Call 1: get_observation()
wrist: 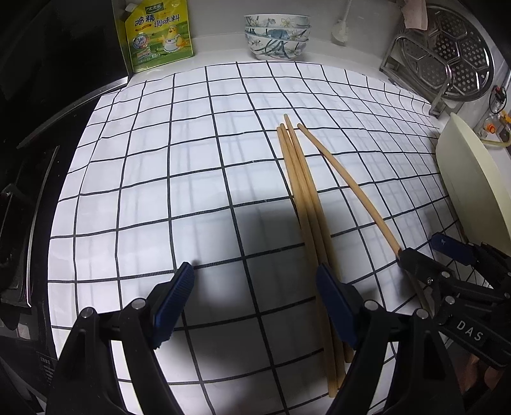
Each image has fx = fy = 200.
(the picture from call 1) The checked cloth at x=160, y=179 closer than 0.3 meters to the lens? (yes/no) Yes
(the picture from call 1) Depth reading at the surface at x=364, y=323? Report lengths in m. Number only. 0.061
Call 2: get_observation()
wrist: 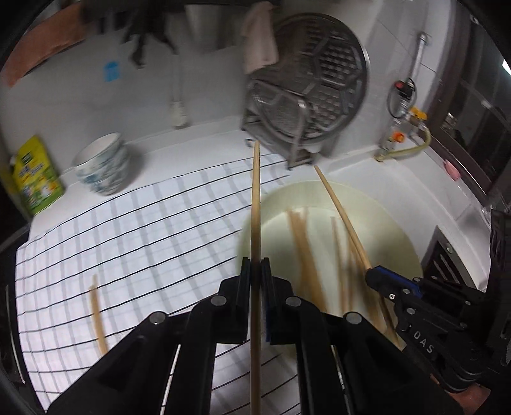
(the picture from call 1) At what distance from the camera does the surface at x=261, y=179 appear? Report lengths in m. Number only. 0.155
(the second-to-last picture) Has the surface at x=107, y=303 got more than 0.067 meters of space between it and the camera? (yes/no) Yes
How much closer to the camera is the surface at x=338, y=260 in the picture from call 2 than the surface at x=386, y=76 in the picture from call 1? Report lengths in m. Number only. 0.092
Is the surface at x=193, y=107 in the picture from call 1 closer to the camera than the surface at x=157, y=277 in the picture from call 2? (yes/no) Yes
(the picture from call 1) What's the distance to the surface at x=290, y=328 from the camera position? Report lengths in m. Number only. 0.108
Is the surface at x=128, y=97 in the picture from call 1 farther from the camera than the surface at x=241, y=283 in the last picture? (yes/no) Yes
